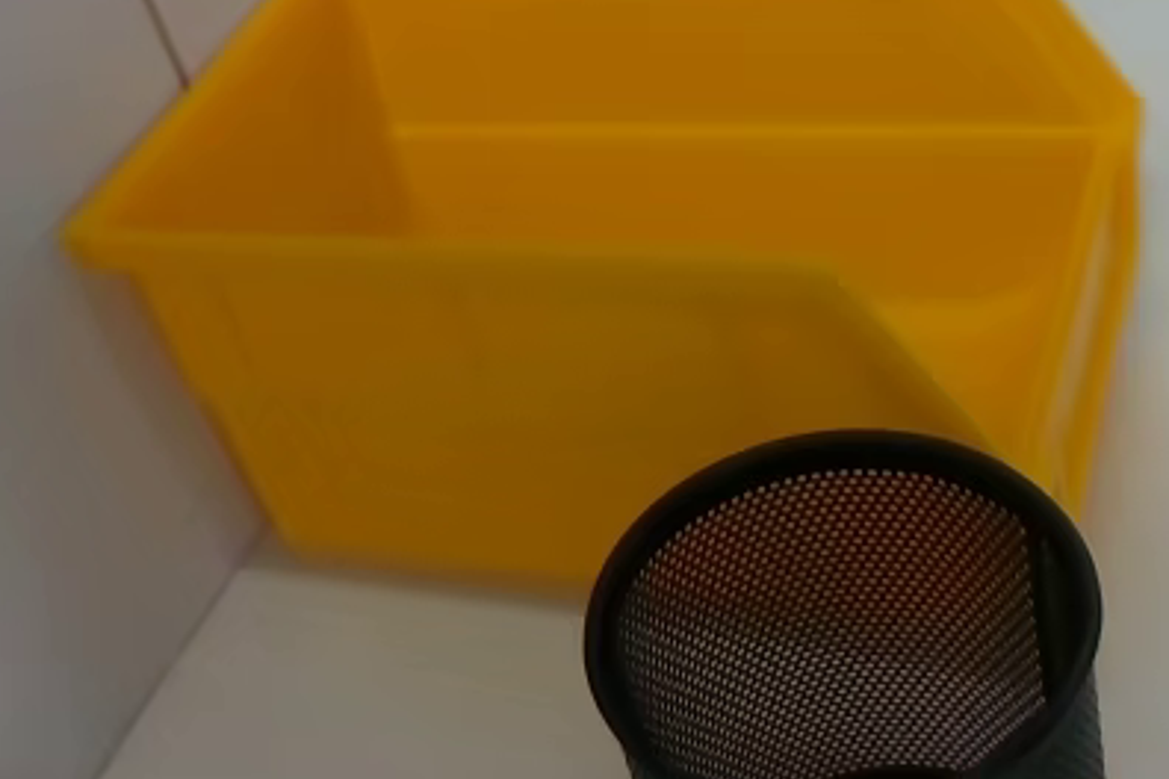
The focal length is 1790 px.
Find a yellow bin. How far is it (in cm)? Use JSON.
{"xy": [662, 213], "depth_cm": 50.9}
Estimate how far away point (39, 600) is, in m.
0.424
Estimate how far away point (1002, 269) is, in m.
0.478
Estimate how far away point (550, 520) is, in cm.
43.1
